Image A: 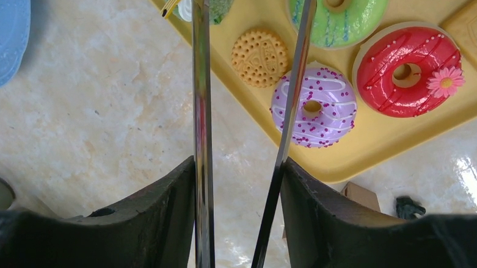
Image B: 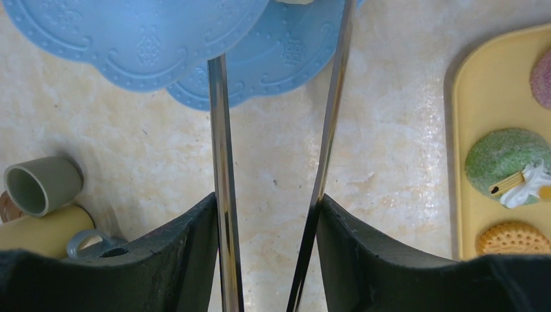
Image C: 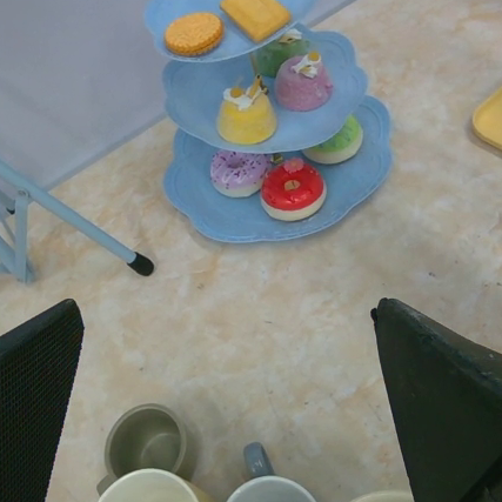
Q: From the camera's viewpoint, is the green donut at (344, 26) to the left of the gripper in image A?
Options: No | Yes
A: No
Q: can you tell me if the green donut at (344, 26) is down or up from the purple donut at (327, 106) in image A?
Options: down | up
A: up
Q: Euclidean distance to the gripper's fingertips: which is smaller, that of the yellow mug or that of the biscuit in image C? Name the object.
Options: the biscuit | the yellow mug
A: the yellow mug
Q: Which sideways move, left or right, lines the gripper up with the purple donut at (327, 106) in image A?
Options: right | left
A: right
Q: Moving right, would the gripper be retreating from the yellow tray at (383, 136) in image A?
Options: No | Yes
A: No
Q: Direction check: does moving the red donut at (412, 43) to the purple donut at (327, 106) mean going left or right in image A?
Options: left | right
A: left
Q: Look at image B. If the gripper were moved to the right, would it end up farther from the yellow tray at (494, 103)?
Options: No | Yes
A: No
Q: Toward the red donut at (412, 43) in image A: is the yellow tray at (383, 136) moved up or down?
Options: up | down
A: up
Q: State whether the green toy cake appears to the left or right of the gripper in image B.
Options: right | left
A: right
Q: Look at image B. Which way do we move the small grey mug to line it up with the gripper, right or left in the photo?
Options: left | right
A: right
